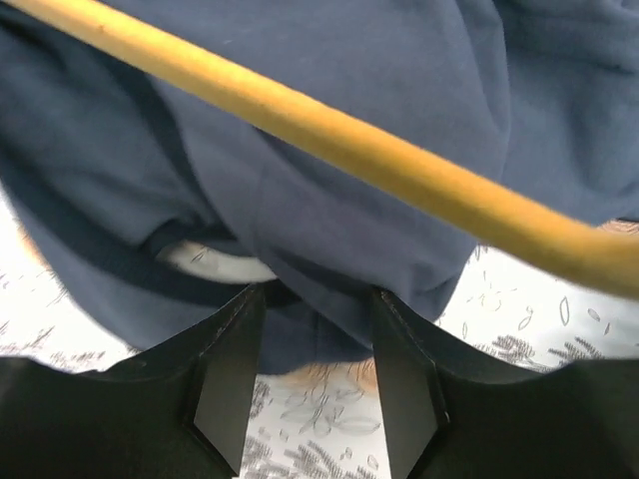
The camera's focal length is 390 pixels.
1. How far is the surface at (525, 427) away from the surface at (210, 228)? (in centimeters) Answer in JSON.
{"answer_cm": 15.4}
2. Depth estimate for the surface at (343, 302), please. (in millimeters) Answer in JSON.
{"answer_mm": 151}
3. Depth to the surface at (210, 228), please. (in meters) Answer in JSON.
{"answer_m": 0.177}
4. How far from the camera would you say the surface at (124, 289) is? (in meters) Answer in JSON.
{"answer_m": 0.168}
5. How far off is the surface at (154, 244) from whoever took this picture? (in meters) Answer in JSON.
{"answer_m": 0.176}
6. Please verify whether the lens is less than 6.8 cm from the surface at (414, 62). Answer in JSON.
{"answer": false}
